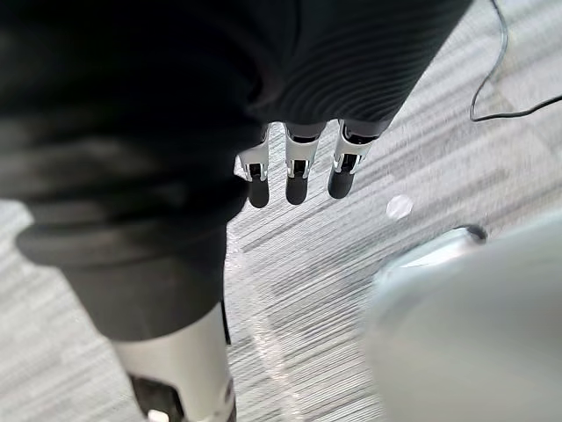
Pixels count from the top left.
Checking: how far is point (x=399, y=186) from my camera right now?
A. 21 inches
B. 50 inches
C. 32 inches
A
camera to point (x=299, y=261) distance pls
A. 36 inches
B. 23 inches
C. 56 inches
B
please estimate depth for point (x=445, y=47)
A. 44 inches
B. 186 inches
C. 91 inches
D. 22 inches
D
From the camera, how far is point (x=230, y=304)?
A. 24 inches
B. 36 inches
A
